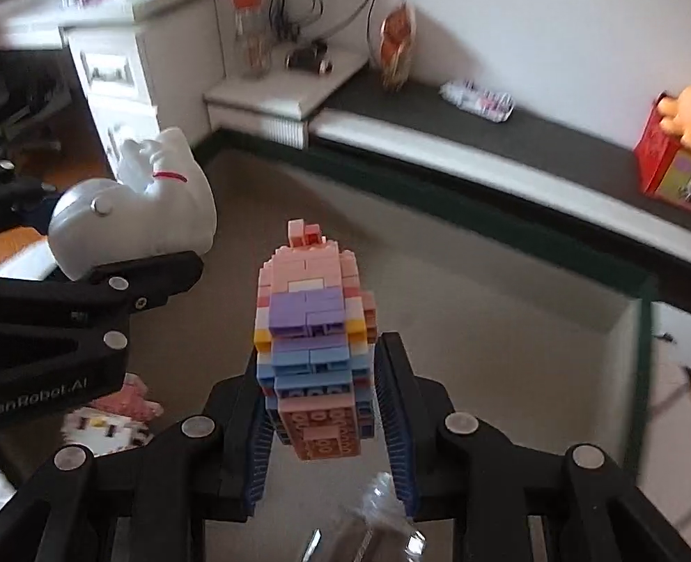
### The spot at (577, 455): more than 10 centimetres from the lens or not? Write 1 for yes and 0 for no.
0

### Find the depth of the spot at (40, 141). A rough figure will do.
148 centimetres

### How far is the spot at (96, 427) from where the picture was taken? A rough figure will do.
16 centimetres

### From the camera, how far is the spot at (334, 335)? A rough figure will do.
9 centimetres

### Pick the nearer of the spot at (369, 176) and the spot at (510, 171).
the spot at (369, 176)

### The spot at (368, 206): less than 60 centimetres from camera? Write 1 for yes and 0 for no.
1

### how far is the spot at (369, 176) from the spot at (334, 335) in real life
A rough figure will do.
16 centimetres

